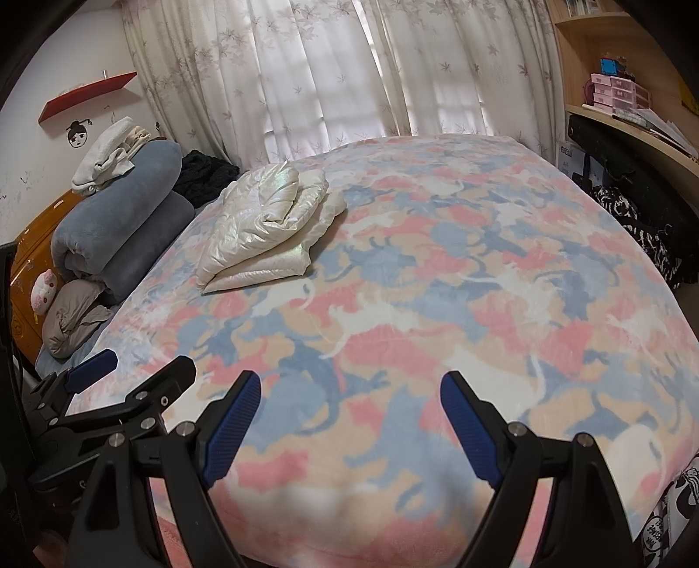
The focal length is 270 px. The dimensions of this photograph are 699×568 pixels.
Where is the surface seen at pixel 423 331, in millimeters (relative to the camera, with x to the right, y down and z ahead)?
(100, 43, 365)

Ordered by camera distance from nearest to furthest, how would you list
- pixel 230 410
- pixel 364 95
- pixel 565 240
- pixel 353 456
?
pixel 230 410
pixel 353 456
pixel 565 240
pixel 364 95

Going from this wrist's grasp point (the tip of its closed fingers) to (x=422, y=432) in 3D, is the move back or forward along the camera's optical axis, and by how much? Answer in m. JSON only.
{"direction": "forward", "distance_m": 0.125}

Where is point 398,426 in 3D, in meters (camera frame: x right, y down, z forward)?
(0.051, 0.136, 0.267)

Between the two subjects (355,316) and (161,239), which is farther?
(161,239)

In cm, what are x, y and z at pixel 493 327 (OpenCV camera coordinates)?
(19.9, 3.7, 33.9)

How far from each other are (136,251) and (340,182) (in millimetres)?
780

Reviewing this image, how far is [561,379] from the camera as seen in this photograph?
0.804 feet

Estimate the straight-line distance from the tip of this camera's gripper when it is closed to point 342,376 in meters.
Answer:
0.22

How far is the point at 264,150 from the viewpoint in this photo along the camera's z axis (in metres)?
1.38

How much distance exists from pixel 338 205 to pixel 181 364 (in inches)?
22.06

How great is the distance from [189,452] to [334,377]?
0.28 metres

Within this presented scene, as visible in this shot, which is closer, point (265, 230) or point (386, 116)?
point (265, 230)

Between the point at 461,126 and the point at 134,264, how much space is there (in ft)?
5.29

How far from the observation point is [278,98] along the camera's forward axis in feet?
3.62

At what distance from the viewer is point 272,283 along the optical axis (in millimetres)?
524

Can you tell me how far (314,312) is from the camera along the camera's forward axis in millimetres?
441

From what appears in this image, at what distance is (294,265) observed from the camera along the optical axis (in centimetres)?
49.8

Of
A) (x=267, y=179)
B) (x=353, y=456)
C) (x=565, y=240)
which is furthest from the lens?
(x=267, y=179)

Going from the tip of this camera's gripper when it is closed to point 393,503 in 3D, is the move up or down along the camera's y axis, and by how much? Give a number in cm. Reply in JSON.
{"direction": "down", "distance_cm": 15.8}

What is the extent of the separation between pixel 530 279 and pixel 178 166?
1231 mm

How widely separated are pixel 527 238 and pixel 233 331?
1.936 feet

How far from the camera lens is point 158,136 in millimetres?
1190

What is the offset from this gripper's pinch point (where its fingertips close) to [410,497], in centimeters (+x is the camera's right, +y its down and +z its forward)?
(5.5, 15.3, 7.5)

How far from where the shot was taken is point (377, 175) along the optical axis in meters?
0.79

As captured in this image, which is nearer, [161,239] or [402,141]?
[161,239]

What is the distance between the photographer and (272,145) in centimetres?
136.4
